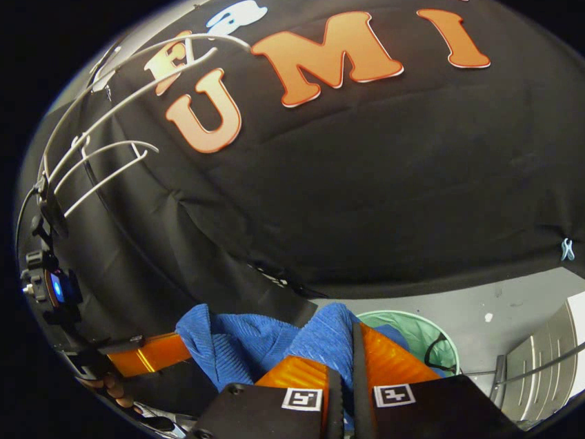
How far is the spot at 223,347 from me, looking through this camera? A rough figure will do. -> ~122 mm
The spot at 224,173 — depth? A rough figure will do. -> ~798 mm
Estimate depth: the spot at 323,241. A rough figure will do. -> ~901 mm
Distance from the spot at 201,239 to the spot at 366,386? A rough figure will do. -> ~983 mm
